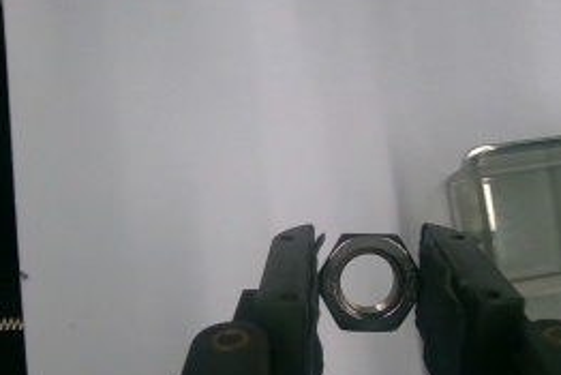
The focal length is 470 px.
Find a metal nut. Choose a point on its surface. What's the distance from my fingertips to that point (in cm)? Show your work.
Where the fingertips would meet: at (363, 269), depth: about 11.2 cm
Metal nut: at (360, 318), depth: about 9.5 cm
Forward = object depth - fingertip depth = 9.5 - 11.2 = -1.7 cm
Right of the fingertips: about -0.2 cm
Down from the fingertips: about 0.9 cm
Total distance = sqrt(forward^2 + right^2 + down^2) = sqrt((-1.7)^2 + (-0.2)^2 + 0.9^2) = 1.9 cm
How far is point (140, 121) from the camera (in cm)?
18.8
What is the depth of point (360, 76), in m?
0.194
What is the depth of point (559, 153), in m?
0.195
